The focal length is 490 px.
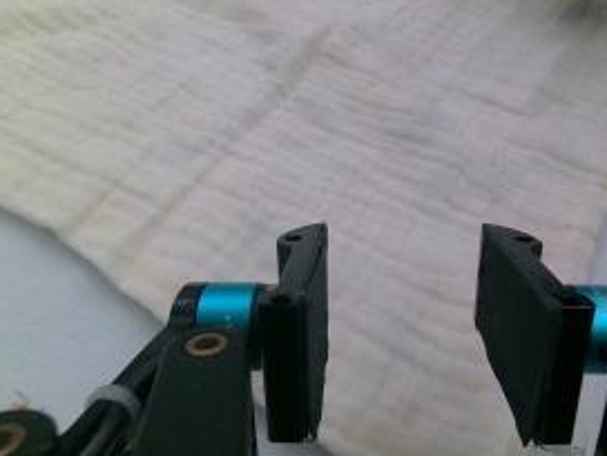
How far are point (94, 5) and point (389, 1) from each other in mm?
151

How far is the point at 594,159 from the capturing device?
19.8cm

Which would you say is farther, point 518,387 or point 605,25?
point 605,25

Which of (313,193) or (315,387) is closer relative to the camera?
(315,387)

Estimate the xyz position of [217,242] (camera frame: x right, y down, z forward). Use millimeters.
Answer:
(-28, 5, 166)

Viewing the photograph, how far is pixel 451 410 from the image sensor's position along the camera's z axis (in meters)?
0.13

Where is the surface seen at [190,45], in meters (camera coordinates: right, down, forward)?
(-0.051, -0.084, 0.234)

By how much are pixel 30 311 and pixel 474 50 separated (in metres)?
0.22

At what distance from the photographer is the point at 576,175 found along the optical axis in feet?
0.63

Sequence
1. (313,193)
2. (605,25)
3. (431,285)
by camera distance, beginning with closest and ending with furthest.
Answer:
(431,285), (313,193), (605,25)

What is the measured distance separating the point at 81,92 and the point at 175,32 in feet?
0.18

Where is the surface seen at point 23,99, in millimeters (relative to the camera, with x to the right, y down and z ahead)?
(-110, -51, 206)

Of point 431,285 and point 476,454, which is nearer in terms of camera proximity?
point 476,454

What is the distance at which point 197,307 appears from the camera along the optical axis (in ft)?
0.27

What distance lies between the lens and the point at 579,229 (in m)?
0.17

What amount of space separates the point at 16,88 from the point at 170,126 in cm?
6.6

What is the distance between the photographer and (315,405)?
3.22 inches

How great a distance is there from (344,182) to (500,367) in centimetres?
10.8

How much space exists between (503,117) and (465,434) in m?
0.14

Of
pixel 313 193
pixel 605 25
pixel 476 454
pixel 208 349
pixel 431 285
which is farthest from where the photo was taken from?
pixel 605 25

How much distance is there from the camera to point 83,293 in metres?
0.15

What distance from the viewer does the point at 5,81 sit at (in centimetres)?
21.2

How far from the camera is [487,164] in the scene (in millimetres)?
193
